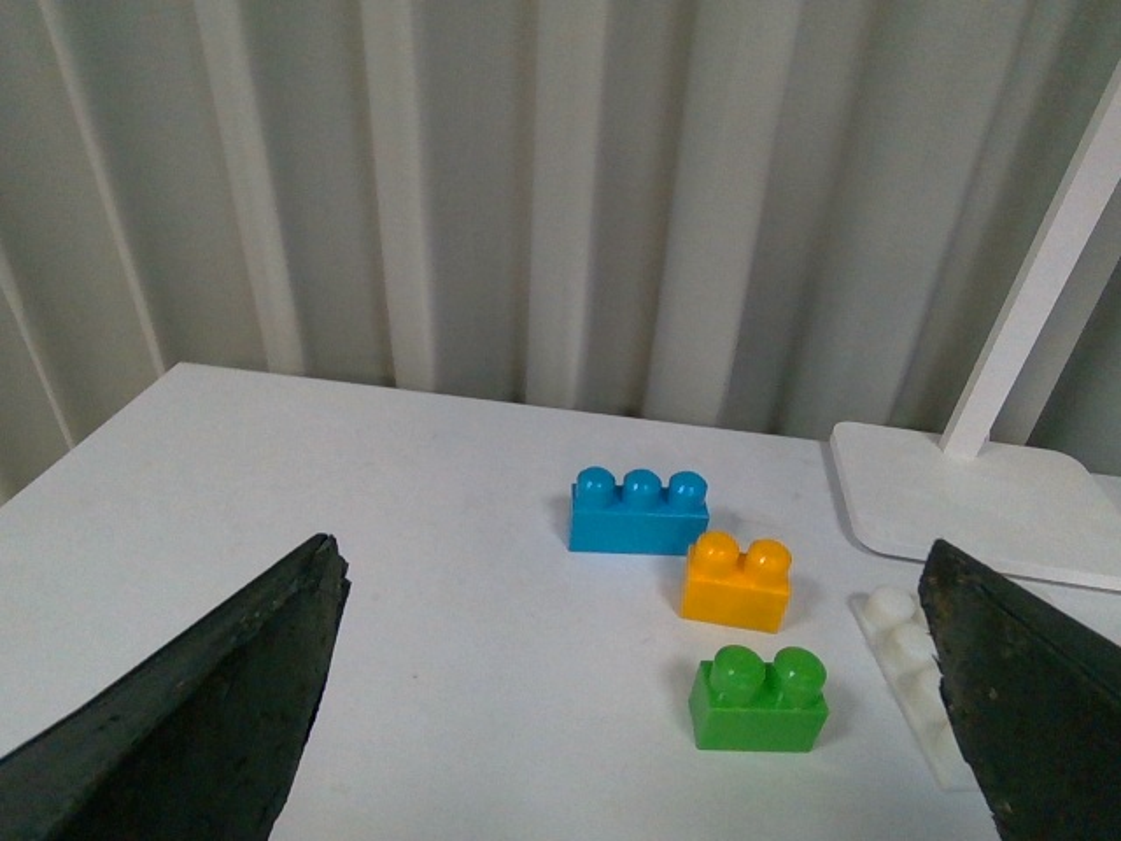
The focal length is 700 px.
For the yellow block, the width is 0.07 m.
